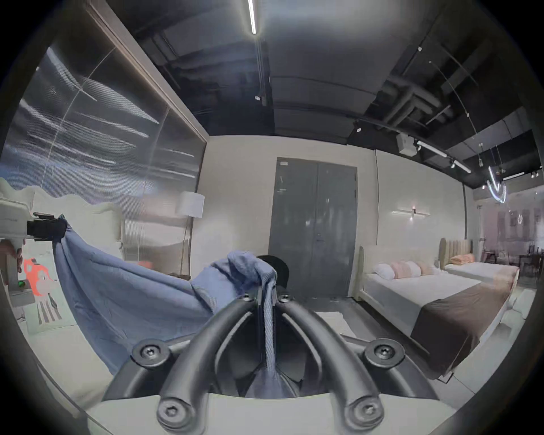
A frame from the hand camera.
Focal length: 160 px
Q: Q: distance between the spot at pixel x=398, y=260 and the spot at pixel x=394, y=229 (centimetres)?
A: 60.1 centimetres.
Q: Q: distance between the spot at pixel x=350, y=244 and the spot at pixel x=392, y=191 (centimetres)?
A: 134.1 centimetres.
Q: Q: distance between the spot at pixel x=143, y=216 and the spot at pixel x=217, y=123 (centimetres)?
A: 231.7 centimetres.
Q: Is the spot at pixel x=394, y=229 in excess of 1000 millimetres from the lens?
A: Yep.
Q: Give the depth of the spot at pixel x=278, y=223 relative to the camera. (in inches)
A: 99.8 inches.
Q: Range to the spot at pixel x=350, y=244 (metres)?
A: 2.466 metres.
